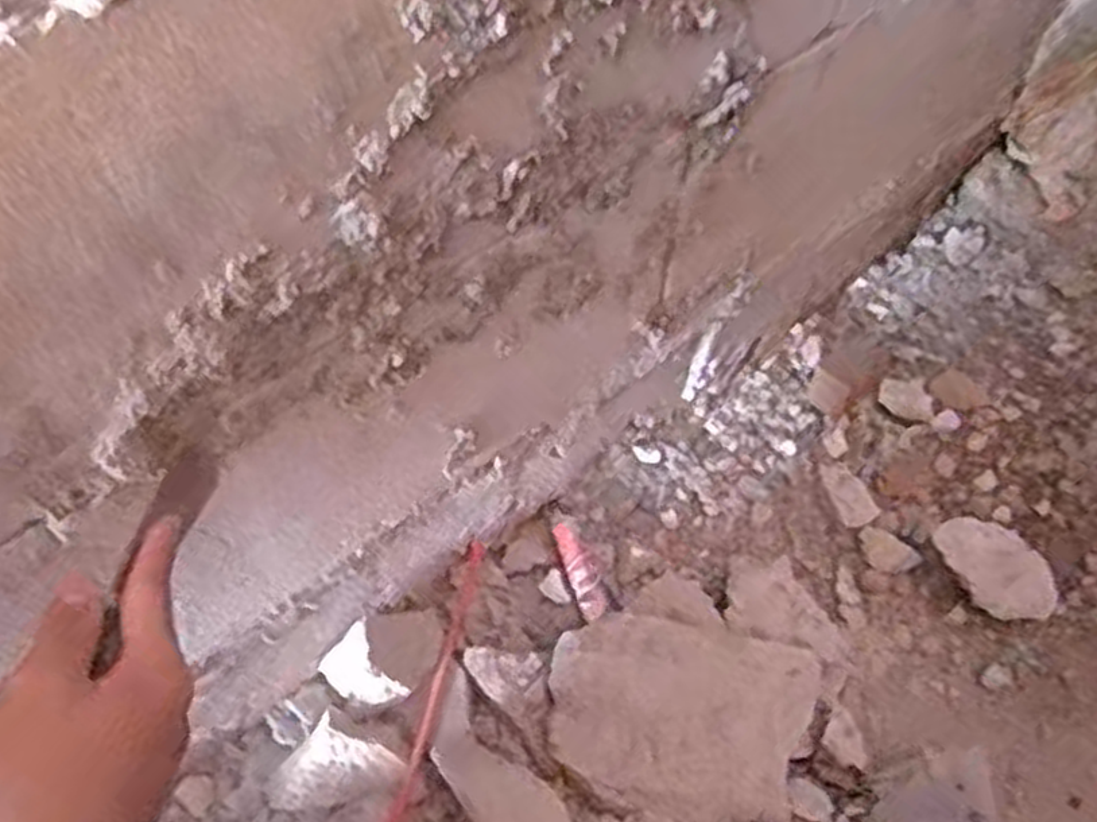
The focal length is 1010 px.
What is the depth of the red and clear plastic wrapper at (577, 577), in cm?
82.8
